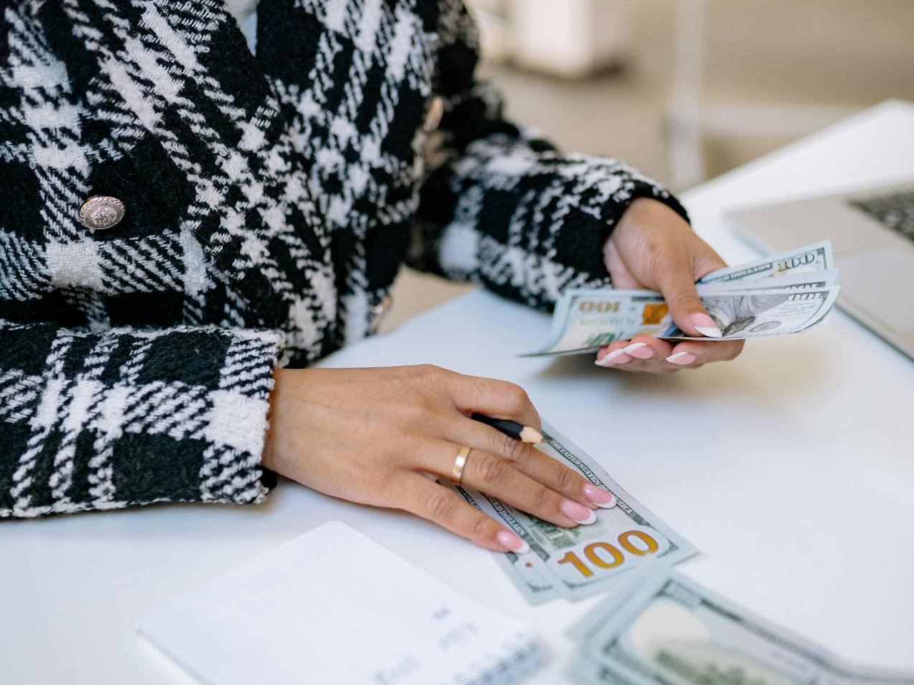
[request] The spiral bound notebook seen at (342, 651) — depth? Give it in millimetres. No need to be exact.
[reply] Its depth is about 482 millimetres.
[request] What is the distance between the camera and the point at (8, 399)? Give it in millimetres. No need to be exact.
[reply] 544 millimetres.
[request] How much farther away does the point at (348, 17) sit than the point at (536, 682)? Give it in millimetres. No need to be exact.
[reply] The gap is 154 millimetres.
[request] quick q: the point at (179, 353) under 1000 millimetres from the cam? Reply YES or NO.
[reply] YES
